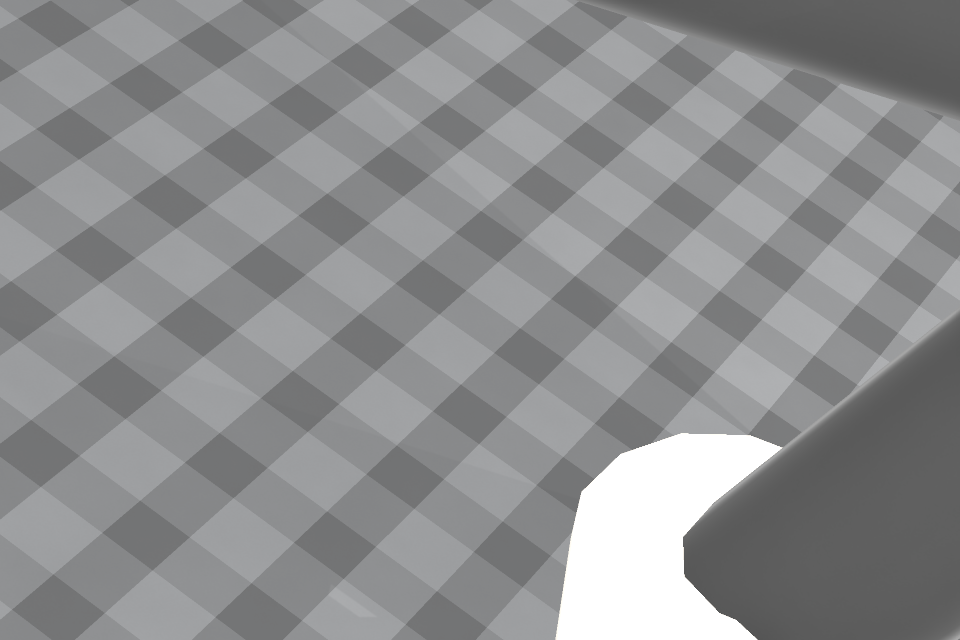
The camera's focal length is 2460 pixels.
- distance from camera to the surface at <637, 628>: 71 cm
- the surface at <695, 259> depth beyond the surface at <672, 445>: 33 cm
- the surface at <634, 560> camera distance: 74 cm
